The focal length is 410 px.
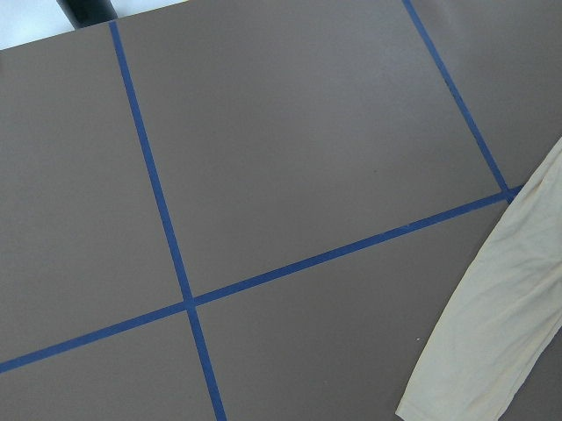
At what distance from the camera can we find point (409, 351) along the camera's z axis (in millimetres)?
445

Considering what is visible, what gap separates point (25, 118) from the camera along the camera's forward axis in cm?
51.1

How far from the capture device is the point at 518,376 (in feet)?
1.436

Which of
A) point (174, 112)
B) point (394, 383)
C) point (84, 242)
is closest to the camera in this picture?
point (394, 383)

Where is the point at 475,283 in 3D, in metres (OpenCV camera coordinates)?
(0.221, 0.081, 0.465)

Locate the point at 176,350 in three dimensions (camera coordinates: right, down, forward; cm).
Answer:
(-11.3, 14.8, 43.9)

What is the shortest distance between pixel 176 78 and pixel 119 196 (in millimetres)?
172

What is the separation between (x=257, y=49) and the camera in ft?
1.797

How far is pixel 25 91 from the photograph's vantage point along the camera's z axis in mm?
522

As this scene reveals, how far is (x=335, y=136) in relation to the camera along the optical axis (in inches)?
20.27

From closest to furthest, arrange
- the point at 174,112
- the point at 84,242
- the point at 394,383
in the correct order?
the point at 394,383 < the point at 84,242 < the point at 174,112

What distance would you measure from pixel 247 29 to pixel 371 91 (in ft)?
0.623

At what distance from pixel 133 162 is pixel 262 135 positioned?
0.161 m

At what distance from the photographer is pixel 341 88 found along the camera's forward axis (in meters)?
0.535

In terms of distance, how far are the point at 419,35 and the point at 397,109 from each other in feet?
0.398

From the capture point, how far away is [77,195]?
1.590ft

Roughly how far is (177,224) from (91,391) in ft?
0.647

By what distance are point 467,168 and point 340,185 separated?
161 millimetres

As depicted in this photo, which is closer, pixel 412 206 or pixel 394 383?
pixel 394 383

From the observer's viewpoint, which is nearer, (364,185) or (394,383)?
(394,383)

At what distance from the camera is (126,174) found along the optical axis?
1.619 feet

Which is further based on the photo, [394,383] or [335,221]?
[335,221]

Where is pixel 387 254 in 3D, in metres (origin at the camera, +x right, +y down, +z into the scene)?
(0.123, 0.049, 0.474)
